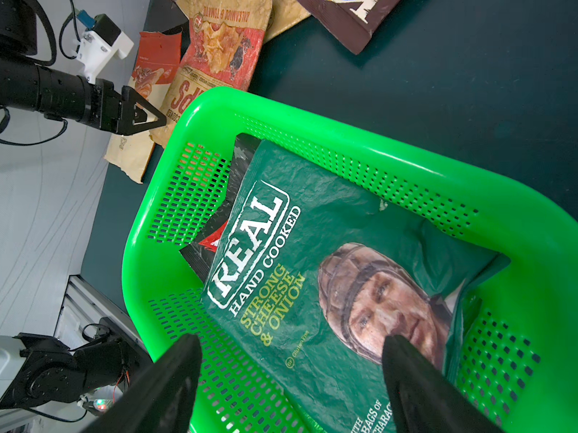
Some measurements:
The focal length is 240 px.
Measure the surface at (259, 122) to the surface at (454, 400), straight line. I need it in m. 0.235m.
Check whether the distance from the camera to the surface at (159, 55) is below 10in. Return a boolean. False
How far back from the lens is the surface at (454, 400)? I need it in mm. 64mm.
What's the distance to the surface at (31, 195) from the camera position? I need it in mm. 512mm.
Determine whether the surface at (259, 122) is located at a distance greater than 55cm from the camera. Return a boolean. False
